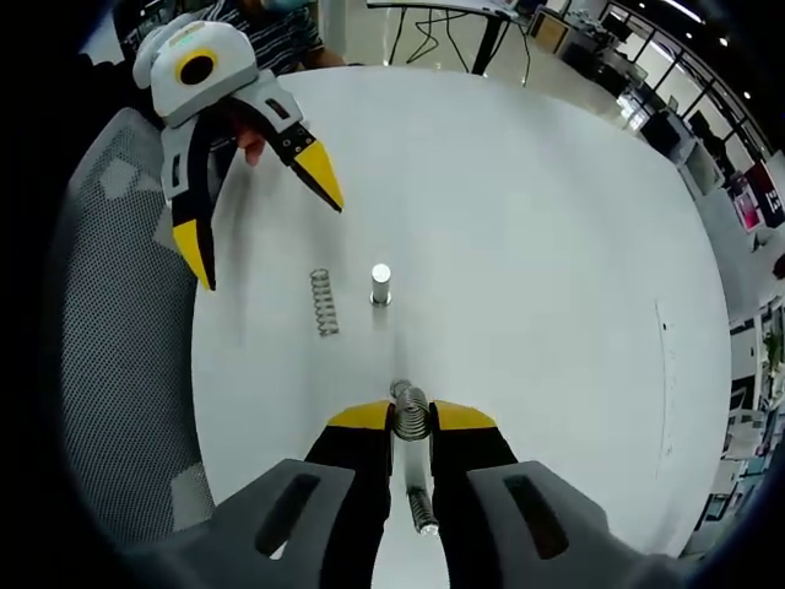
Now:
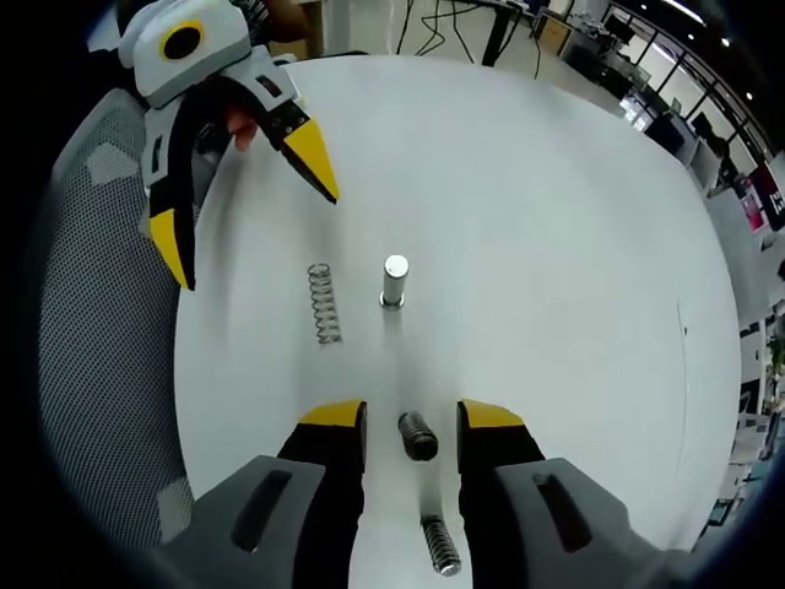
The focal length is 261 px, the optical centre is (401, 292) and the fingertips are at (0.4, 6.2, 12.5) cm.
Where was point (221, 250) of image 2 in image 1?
[236, 256]
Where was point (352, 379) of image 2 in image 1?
[348, 367]
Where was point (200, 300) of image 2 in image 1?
[217, 300]
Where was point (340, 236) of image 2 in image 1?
[339, 242]
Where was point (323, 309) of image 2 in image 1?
[323, 307]
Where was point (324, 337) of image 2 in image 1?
[324, 330]
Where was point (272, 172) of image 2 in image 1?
[280, 183]
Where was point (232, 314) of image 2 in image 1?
[246, 313]
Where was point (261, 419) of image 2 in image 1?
[271, 404]
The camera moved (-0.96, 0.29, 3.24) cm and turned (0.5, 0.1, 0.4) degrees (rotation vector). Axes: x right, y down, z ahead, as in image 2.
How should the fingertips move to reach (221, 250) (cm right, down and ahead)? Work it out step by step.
Match in image 1: (236, 256)
Lens distortion: too large to triangulate
Estimated depth ≈ 17.9 cm
Right of the camera ≈ -15.1 cm
Down from the camera ≈ -3.5 cm
Offset = (right, down, depth) - fingertips = (-15.1, -3.5, 17.9) - (0.4, 6.2, 12.5) = (-15.5, -9.7, 5.4) cm
Would closing now pinch that exact spot? no
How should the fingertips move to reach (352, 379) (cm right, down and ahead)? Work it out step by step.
Match in image 1: (348, 367)
Lens distortion: too large to triangulate
Estimated depth ≈ 15.9 cm
Right of the camera ≈ -3.1 cm
Down from the camera ≈ 5.6 cm
Offset = (right, down, depth) - fingertips = (-3.1, 5.6, 15.9) - (0.4, 6.2, 12.5) = (-3.5, -0.6, 3.4) cm
Would closing now pinch that exact spot? no
